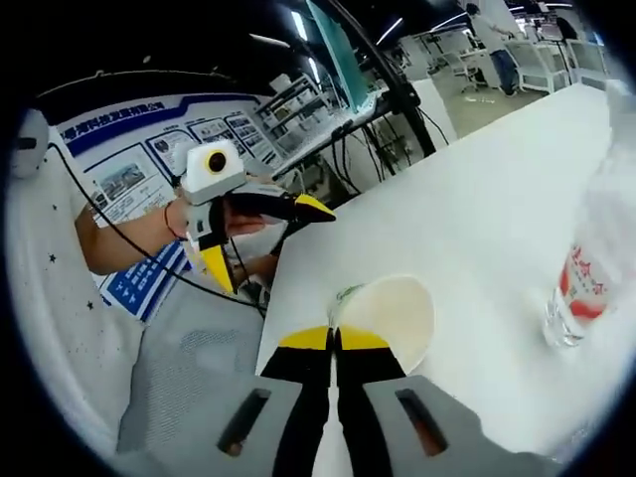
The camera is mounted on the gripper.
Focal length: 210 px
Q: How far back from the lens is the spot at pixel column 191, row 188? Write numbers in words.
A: Nineteen centimetres.
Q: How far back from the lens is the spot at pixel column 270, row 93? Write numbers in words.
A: Three hundred ninety-seven centimetres.
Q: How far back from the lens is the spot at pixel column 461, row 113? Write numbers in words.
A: Two hundred twenty-two centimetres.
